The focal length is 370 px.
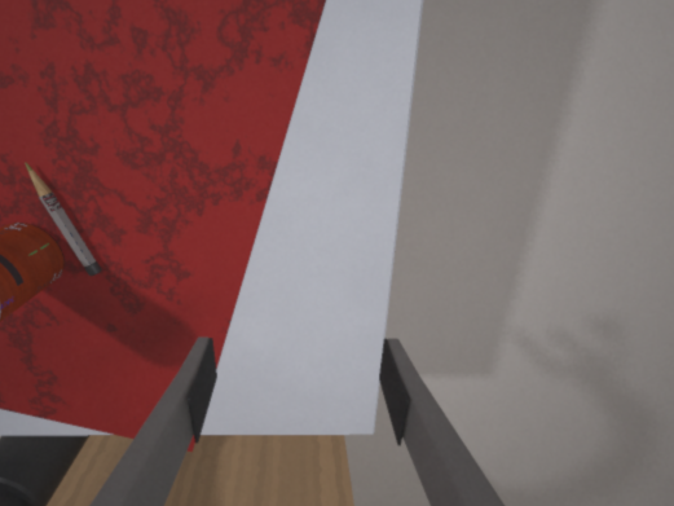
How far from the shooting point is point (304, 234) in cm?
28.5

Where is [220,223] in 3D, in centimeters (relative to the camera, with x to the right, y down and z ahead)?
(-9.0, -2.3, 27.4)

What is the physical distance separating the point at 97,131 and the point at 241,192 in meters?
0.106

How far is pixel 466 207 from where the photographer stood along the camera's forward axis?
0.969 m

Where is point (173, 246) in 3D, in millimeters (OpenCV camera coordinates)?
(-129, -5, 277)

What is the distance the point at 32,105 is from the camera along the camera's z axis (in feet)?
0.754

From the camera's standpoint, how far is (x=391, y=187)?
0.279m

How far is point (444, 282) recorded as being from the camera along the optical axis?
1.045 meters

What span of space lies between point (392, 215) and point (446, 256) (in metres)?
0.770

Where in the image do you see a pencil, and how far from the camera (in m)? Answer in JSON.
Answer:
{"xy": [65, 224], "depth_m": 0.252}

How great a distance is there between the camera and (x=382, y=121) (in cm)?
26.1

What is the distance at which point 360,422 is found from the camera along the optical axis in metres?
0.366

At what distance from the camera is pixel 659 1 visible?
84.8 cm
